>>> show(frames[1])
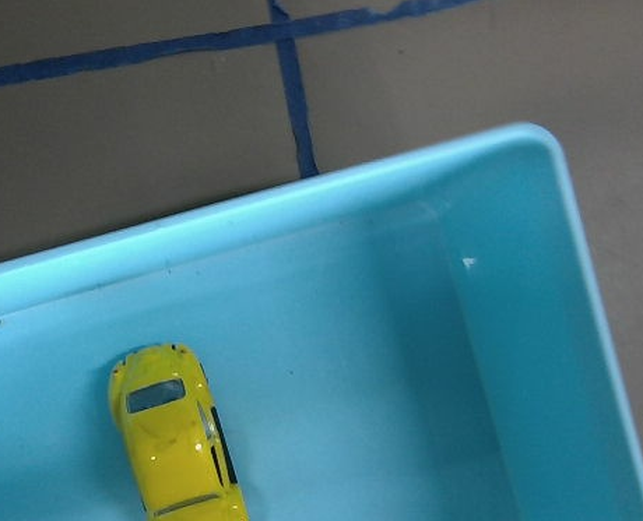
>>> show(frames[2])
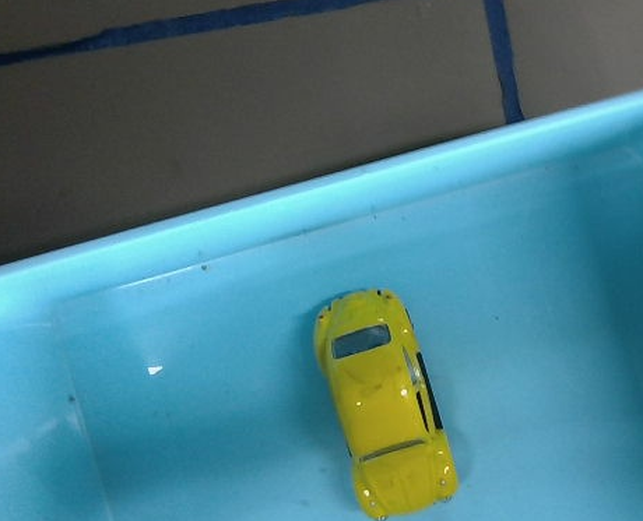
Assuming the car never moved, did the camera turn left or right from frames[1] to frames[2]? left
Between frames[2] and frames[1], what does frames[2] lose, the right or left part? right
